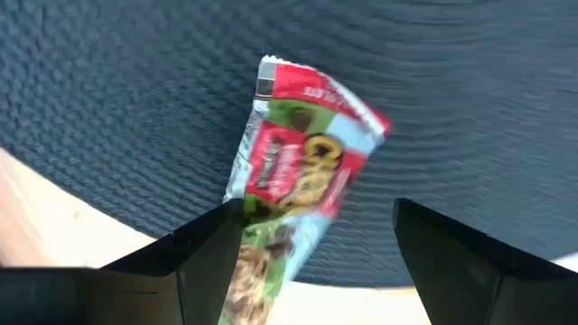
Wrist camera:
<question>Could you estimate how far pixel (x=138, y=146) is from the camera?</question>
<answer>Around 107 millimetres.</answer>
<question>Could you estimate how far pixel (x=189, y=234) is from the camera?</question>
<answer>Around 77 millimetres.</answer>
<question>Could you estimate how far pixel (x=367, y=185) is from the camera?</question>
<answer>Around 113 millimetres.</answer>
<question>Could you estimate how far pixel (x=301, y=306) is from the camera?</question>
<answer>Around 149 millimetres.</answer>
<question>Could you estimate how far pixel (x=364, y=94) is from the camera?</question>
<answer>Around 98 millimetres.</answer>
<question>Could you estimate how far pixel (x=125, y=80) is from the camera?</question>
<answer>Around 96 millimetres.</answer>
